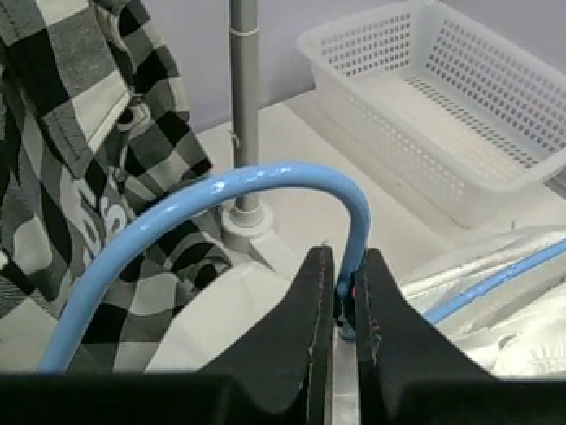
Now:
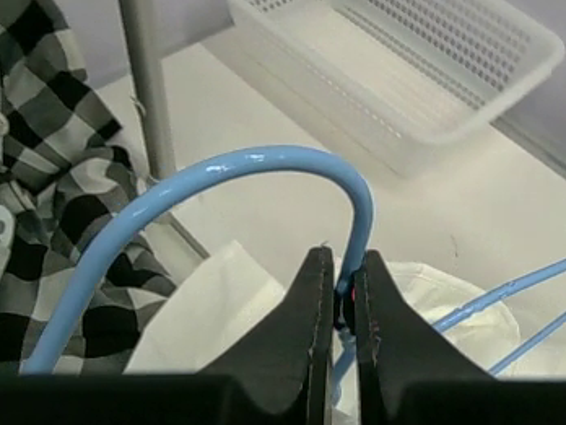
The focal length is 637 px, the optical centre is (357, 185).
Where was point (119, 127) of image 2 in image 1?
[210, 166]
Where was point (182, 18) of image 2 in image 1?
[269, 80]
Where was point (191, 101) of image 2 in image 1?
[272, 150]
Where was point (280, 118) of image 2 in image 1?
[351, 169]
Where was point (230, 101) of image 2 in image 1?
[307, 152]
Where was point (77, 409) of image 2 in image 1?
on the gripper
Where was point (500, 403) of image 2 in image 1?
on the gripper
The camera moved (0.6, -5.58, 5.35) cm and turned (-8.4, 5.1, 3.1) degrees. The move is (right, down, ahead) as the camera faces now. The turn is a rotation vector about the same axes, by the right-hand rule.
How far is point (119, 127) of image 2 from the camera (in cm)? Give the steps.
In image 1: (210, 166)
Lens distortion: small
With the camera's turn undone = (210, 166) rotated by (8.4, -5.1, -3.1) degrees = (143, 80)
Disparity in y = 80 - 127 = -47 px
Pixels from centre = 80 - 185 = -105 px
Depth = (focal length × move down - pixels from centre × move ahead) / disparity = (637 × (-5.58) - (-105) × 5.35) / (-47) = (-3554.46 - (-561.75)) / (-47) = -2992.71 / (-47) = 63.7 cm
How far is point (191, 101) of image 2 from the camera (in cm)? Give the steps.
In image 1: (272, 150)
Lens distortion: small
With the camera's turn undone = (272, 150) rotated by (8.4, -5.1, -3.1) degrees = (207, 60)
Disparity in y = 60 - 101 = -41 px
Pixels from centre = 60 - 185 = -125 px
Depth = (focal length × move down - pixels from centre × move ahead) / disparity = (637 × (-5.58) - (-125) × 5.35) / (-41) = (-3554.46 - (-668.75)) / (-41) = -2885.71 / (-41) = 70.4 cm
